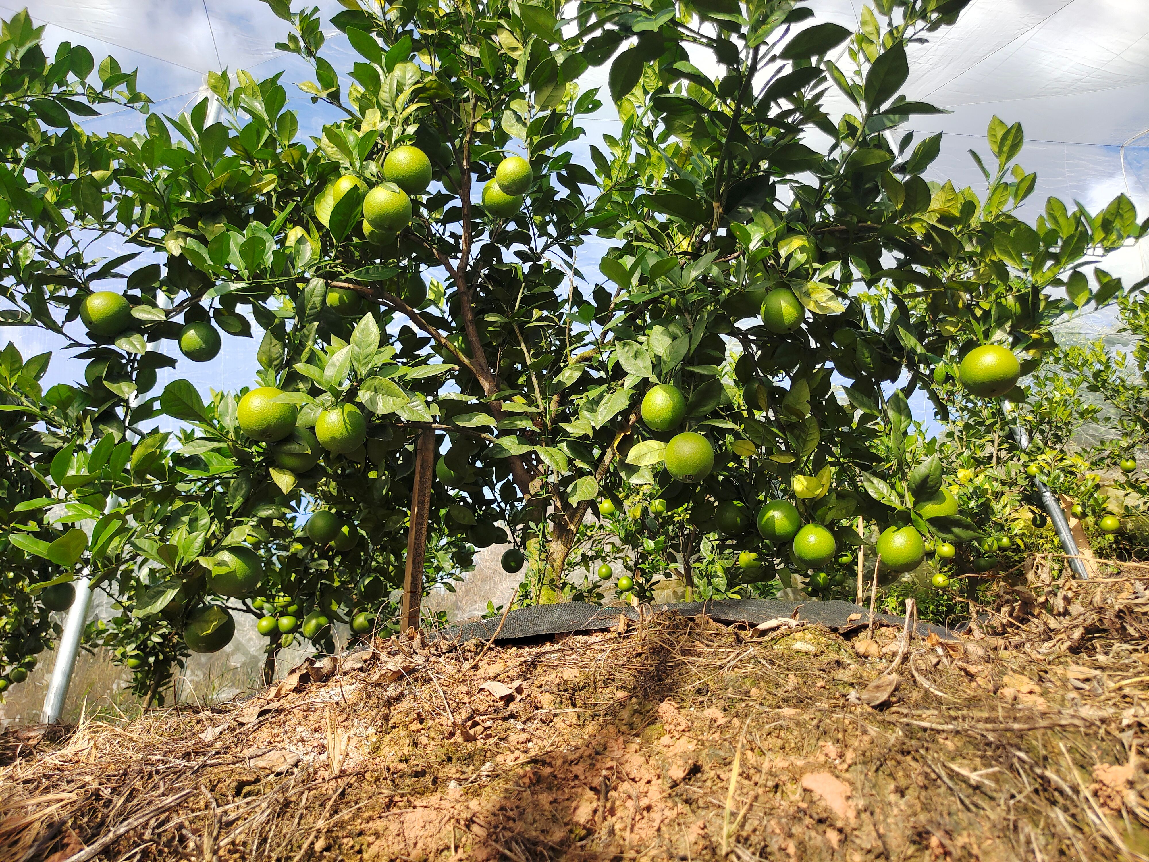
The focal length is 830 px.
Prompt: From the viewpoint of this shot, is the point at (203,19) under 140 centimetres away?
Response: No.

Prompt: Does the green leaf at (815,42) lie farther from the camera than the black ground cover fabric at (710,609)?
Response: No.

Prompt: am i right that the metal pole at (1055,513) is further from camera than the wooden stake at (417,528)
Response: Yes.

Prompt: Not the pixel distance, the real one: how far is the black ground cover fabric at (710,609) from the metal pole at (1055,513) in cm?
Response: 167

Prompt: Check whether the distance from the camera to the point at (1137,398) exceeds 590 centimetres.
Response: No.

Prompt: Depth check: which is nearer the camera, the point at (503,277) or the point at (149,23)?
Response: point at (503,277)

